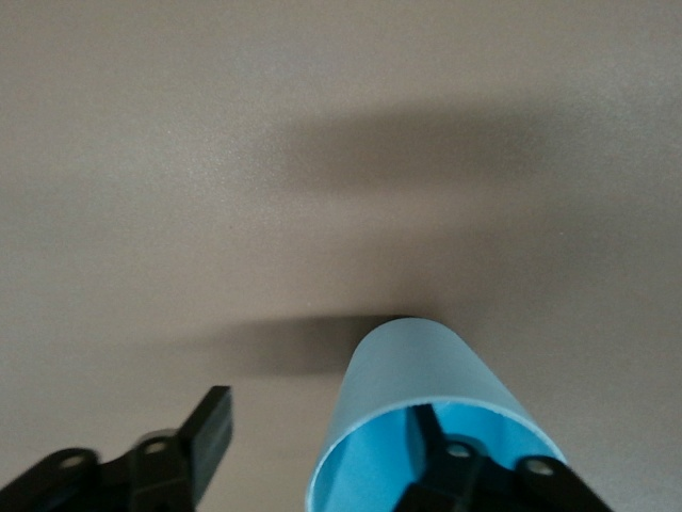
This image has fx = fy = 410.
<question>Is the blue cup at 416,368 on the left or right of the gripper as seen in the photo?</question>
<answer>right</answer>
